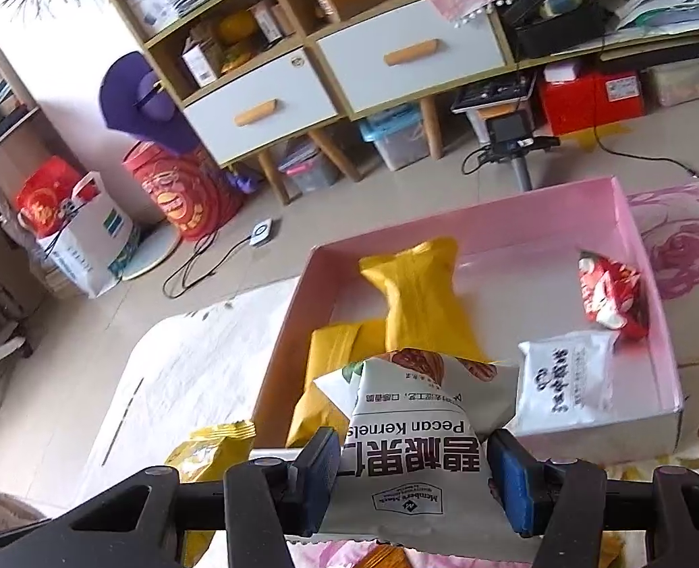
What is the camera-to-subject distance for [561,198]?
0.339 metres

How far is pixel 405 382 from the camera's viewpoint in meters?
0.131

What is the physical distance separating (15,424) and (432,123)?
1655 millimetres

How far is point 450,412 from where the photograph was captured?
4.90 inches

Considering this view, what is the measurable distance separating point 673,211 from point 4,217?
1.989 meters

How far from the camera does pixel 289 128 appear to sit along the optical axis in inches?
46.13

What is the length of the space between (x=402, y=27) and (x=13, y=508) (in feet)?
3.516

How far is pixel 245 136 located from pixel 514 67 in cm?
66.1

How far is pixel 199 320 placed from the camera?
53.1 cm

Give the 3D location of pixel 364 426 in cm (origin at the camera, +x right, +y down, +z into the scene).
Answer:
(0.3, 3.6, 12.5)

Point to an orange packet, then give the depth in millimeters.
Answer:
(381, 562), 217 millimeters

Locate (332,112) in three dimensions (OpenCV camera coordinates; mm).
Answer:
(-47, -399, 1127)

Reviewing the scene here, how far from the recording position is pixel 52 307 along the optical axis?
1963mm

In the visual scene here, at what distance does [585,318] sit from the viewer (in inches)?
11.70

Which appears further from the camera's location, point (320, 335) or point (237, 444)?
point (320, 335)

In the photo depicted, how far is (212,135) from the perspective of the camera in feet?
4.001

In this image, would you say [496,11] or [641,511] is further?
[496,11]

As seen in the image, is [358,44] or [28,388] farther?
[28,388]
